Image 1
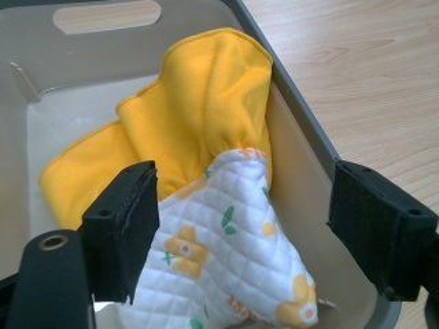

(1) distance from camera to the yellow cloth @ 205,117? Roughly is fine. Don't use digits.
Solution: sixteen centimetres
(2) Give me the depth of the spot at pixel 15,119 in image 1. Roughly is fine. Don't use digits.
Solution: twenty-three centimetres
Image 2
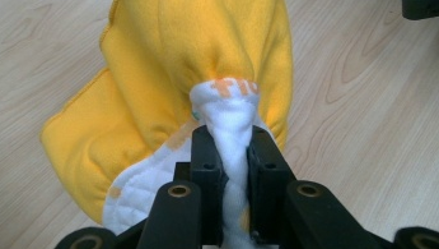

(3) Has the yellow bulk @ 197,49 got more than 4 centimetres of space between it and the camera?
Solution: yes
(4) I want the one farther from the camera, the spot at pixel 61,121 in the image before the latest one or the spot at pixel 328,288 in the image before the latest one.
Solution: the spot at pixel 61,121 in the image before the latest one
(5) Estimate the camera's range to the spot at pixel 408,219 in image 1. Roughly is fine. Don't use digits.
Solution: seven centimetres
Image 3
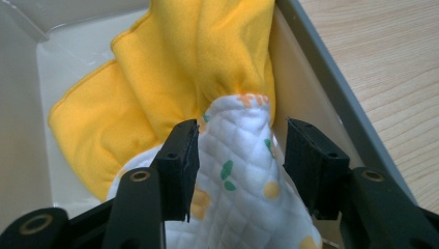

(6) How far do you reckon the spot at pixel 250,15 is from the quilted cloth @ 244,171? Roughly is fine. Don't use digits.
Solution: seven centimetres
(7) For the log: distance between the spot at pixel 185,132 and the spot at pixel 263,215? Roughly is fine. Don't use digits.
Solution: five centimetres
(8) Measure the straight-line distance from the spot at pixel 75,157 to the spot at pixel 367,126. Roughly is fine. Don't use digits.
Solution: seventeen centimetres
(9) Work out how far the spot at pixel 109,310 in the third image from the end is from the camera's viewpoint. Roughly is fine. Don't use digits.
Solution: eighteen centimetres
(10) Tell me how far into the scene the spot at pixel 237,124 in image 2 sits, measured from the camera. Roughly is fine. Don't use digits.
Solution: nine centimetres
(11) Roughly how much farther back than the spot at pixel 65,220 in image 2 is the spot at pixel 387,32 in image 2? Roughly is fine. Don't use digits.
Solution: nine centimetres
